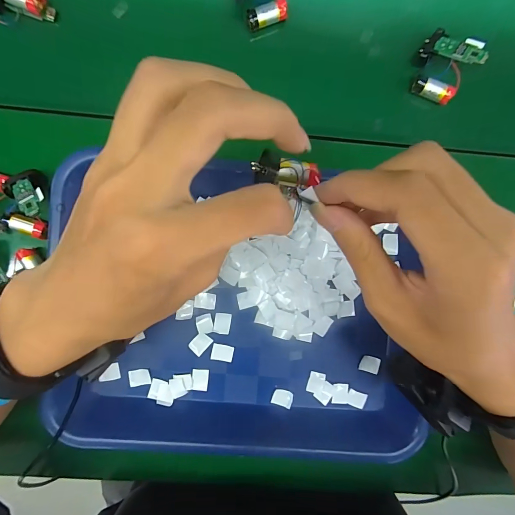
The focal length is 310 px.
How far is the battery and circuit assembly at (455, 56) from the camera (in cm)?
28.4
